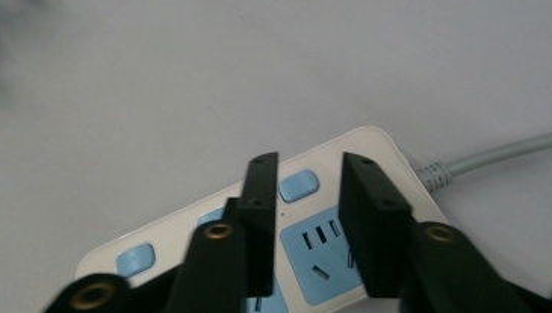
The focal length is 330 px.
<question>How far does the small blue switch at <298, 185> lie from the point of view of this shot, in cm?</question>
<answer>15.2</answer>
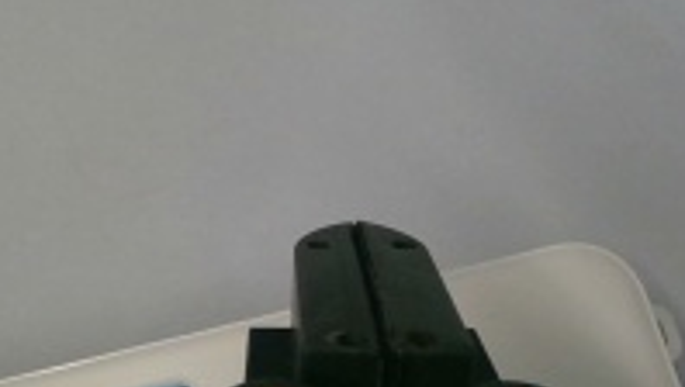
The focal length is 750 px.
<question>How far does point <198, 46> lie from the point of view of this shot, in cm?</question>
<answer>19.9</answer>
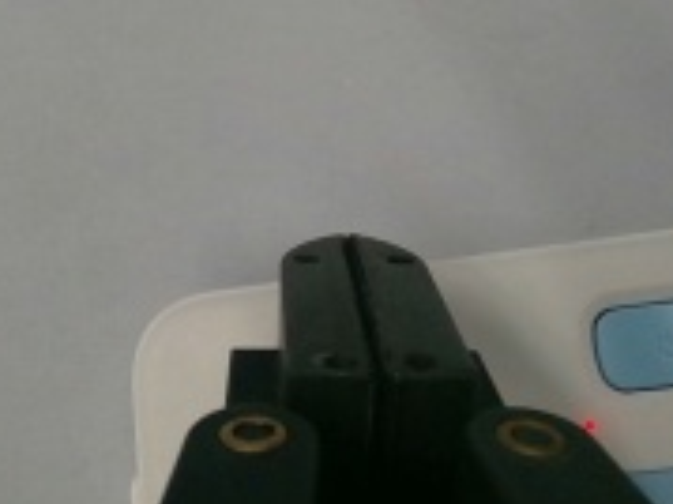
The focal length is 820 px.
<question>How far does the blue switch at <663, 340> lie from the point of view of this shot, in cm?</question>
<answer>11.2</answer>
